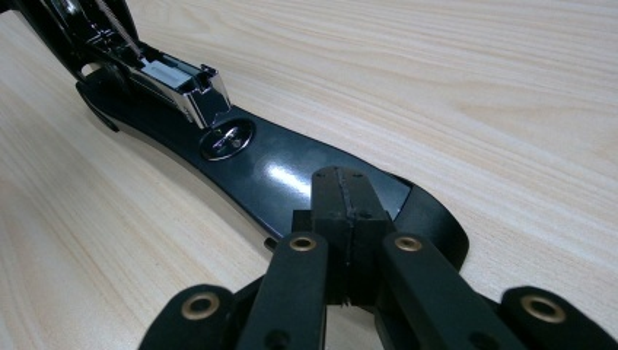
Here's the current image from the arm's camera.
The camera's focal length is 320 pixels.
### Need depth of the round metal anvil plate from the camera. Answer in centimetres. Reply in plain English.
Looks like 14.6 cm.

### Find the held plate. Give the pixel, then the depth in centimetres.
I can't tell, because I don't see any held plate.

